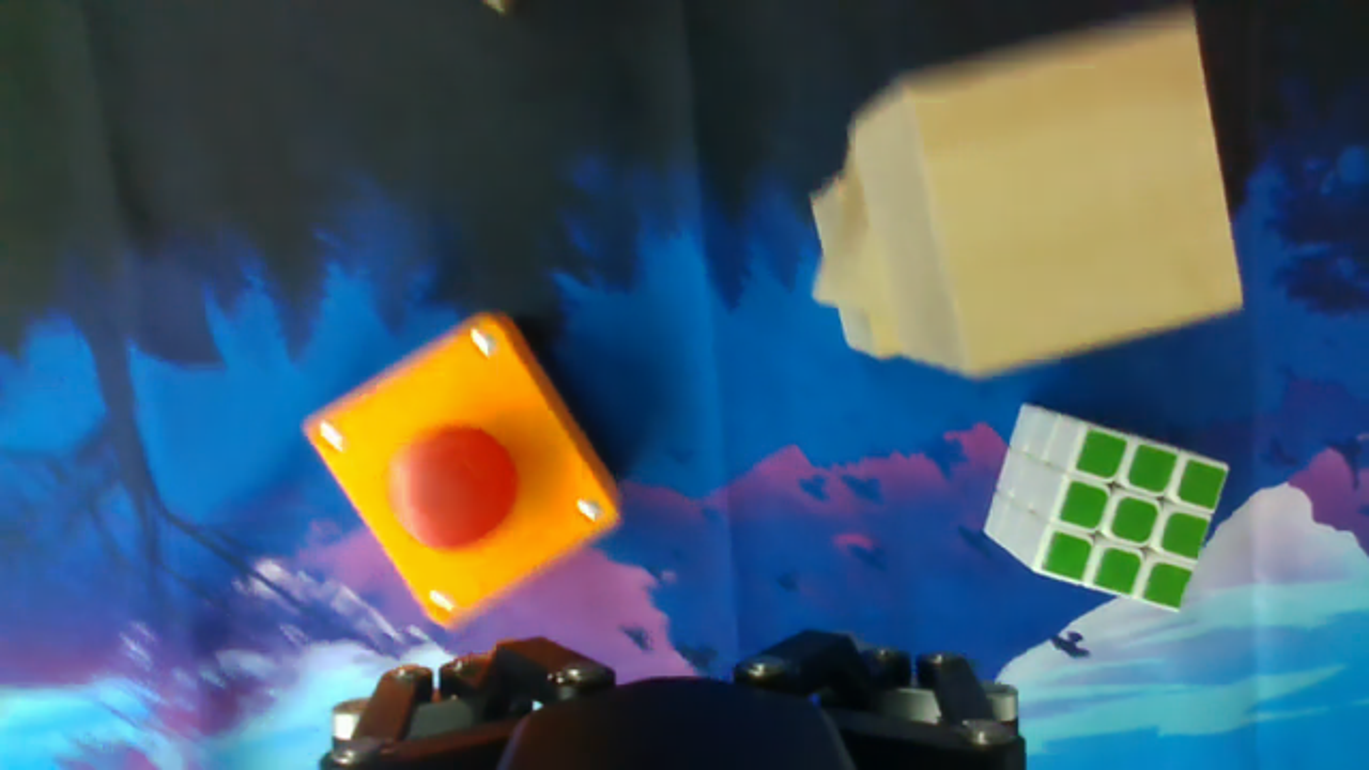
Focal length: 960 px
- If the block seen at <1023, 199> and the orange square were towed in a line straight toward the camera, would the orange square be in front?
A) yes B) no
- B)
- Would the orange square need a longer hook than the block seen at <1023, 199> to pull it in to the camera?
A) yes B) no
- A)
- If a sheet were pulled sideways across the picture so it covered the orange square before the block seen at <1023, 199>, which side would it come from, left or right?
A) left B) right
- A)
- Scanning the photo from the right edge inward, does the block seen at <1023, 199> show up earlier than the orange square?
A) yes B) no
- A)
- Scrolling through this picture from its lower end, which of the block seen at <1023, 199> or the orange square do you come across first?
A) the block B) the orange square
- B)
- Cropping in from just one edge, from which edge, bottom or top, would the orange square survive longer than the block seen at <1023, 199>?
A) bottom B) top
- B)
